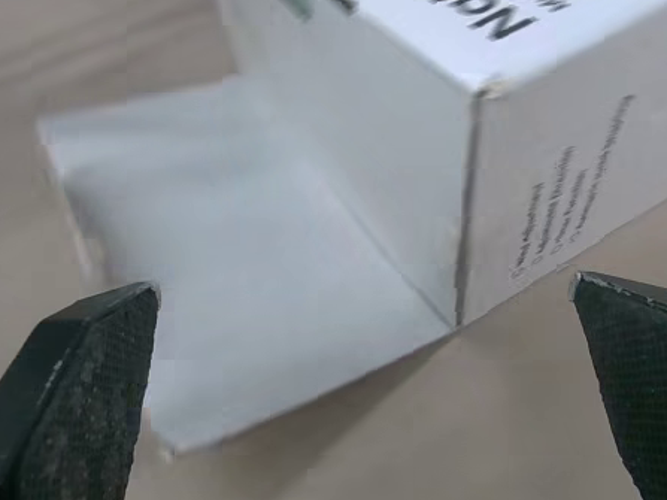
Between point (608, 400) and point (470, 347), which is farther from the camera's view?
point (470, 347)

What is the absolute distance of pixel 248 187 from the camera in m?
0.20

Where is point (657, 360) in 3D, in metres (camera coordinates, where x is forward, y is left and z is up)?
(0.078, -0.043, -0.015)

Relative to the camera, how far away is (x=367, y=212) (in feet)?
0.56

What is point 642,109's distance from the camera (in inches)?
4.82

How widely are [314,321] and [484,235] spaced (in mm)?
61

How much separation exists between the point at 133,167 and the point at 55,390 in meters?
0.17

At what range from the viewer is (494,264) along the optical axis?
0.452 feet

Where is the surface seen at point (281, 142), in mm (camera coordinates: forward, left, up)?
(210, 19, 38)

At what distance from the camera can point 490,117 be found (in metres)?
0.10

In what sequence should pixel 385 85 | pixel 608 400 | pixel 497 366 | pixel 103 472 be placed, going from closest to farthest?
pixel 103 472 < pixel 608 400 < pixel 385 85 < pixel 497 366

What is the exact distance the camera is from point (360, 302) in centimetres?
16.7

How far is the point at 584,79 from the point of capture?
10.3 cm

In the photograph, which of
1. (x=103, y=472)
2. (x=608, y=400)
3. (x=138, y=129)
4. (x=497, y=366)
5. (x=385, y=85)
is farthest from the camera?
(x=138, y=129)

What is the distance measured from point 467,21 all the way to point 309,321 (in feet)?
0.30

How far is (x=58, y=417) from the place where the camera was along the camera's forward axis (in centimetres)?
6.2

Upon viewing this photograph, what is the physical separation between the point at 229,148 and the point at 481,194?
4.90 inches

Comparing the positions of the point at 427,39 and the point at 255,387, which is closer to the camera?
the point at 427,39

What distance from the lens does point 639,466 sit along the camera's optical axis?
84mm

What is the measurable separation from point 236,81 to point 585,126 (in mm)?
156

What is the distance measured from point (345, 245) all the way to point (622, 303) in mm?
101

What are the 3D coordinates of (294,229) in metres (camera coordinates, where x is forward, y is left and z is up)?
(0.186, 0.012, 0.006)

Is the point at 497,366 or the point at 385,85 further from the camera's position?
the point at 497,366
